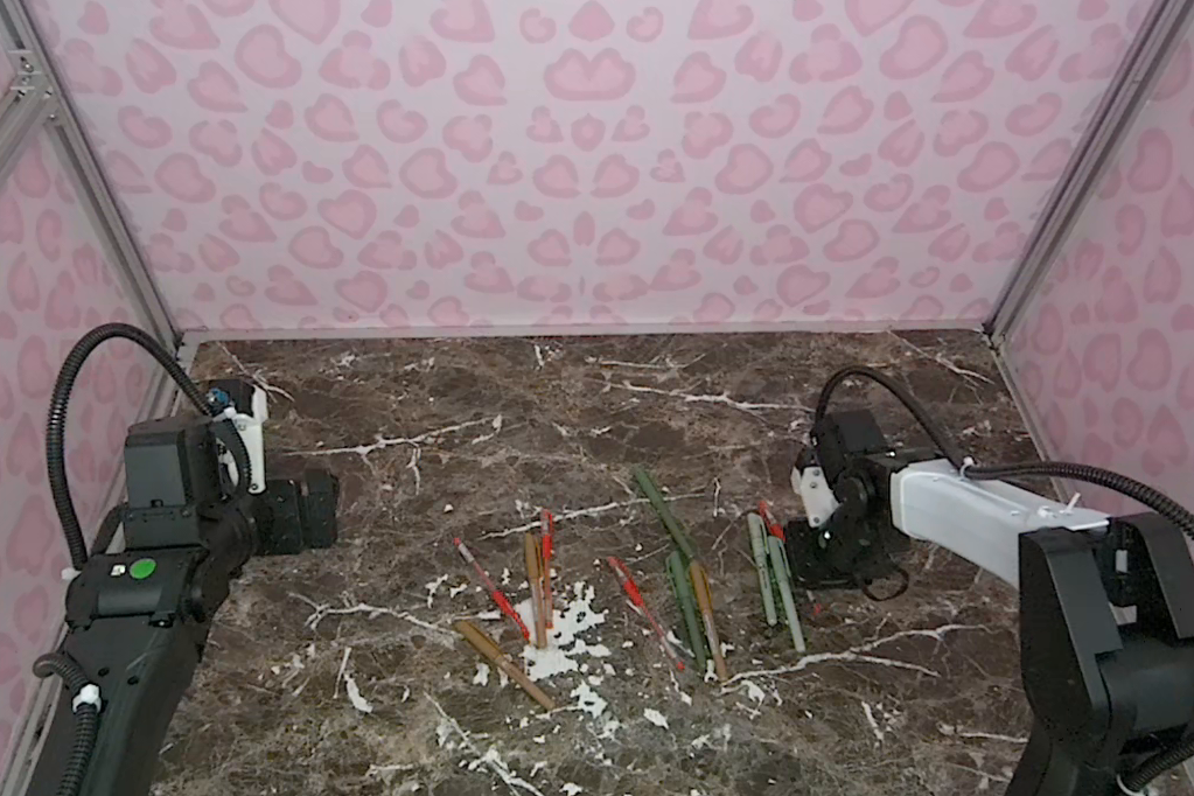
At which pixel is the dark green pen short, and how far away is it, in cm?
(679, 577), 97.4 cm
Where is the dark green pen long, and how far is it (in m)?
(639, 470), 1.070 m
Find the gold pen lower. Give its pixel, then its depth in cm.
(483, 643), 93.2 cm
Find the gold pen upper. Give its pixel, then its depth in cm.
(533, 547), 100.4 cm
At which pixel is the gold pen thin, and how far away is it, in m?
(699, 571), 0.986 m
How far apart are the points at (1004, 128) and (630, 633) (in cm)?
73.5
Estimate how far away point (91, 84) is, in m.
0.985
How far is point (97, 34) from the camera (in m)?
0.934
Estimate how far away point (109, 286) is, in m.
1.135
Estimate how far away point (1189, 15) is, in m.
0.891
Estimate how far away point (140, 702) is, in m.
0.488
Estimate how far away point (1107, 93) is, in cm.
99.1
